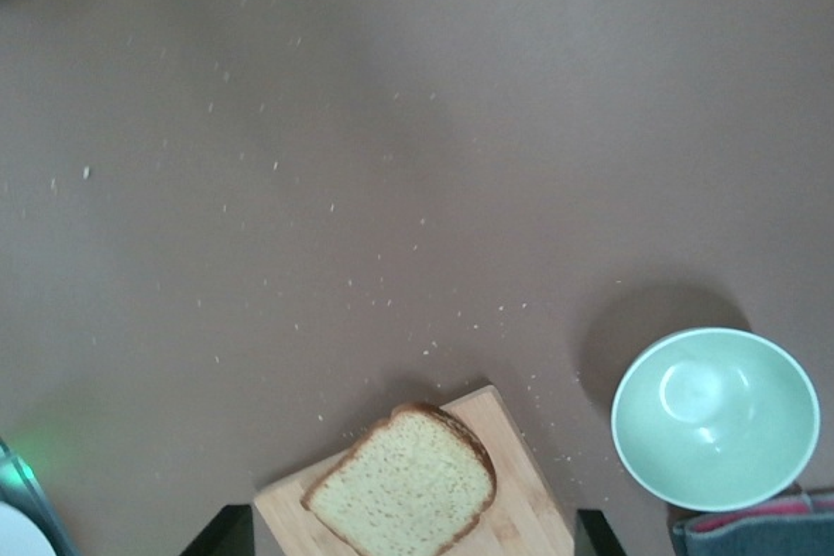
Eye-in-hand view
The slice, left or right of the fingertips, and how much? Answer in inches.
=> Best guess: 0.7 inches to the left.
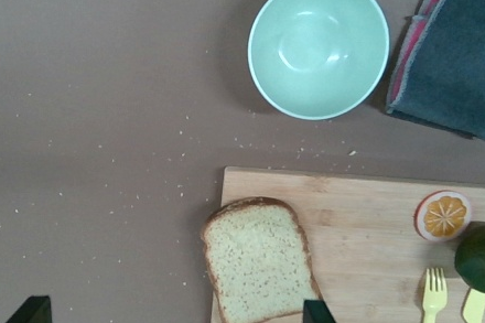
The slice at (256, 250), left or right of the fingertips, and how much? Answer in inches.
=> Best guess: 2.5 inches to the right.
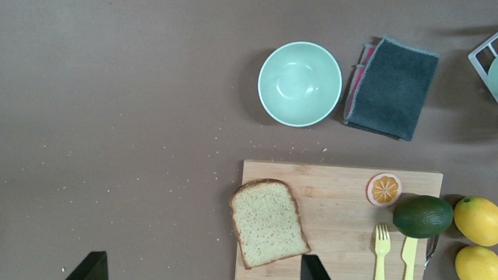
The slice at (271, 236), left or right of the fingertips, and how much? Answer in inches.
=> Best guess: 3.3 inches to the right.
